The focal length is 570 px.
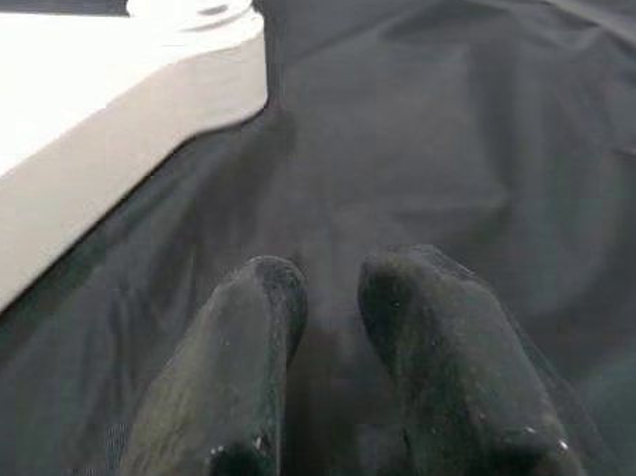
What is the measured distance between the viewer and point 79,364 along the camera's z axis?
0.135 m

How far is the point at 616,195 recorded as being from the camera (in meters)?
0.181

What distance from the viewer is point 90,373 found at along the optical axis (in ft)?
0.436

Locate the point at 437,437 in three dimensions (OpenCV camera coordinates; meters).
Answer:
(0.014, 0.023, 0.068)

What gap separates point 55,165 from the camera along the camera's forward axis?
5.73 inches

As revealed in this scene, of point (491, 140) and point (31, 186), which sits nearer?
point (31, 186)

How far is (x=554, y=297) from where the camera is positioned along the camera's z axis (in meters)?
0.146

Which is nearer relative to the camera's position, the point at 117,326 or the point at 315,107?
the point at 117,326

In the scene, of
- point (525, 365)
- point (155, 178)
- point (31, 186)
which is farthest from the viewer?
point (155, 178)

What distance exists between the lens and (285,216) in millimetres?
183

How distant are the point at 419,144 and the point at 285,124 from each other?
0.181 feet

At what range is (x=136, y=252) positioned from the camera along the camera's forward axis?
6.56 inches

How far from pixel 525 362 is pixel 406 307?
21 millimetres

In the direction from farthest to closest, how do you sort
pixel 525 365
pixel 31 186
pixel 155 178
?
pixel 155 178 → pixel 31 186 → pixel 525 365

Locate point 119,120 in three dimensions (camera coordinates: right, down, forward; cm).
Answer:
(-6.0, -3.5, 16.7)

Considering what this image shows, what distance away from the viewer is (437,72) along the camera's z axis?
0.818 feet

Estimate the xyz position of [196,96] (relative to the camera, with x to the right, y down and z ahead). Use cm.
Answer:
(-4.5, -5.3, 20.8)

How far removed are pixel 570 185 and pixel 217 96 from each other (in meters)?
0.128

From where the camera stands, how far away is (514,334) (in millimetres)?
68

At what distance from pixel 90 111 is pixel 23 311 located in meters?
0.057

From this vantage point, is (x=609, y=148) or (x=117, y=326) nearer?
(x=117, y=326)

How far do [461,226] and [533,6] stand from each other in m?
0.200

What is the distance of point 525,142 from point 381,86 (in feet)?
0.230
